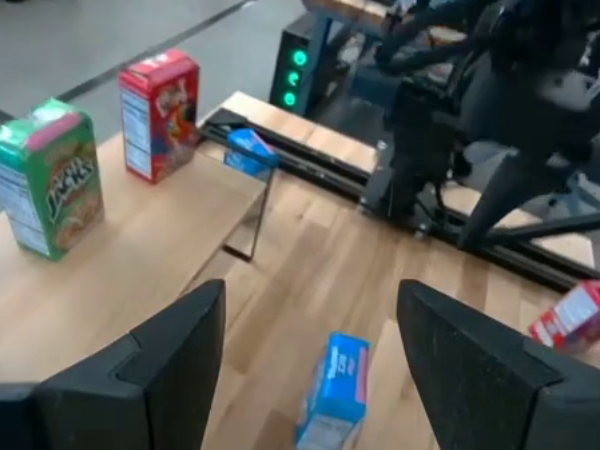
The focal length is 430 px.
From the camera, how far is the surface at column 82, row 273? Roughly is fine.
~382 mm.
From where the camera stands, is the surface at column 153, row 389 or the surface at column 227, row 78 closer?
The surface at column 153, row 389.
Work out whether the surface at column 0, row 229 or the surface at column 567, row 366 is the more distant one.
The surface at column 0, row 229.
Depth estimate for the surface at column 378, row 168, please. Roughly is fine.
~817 mm.
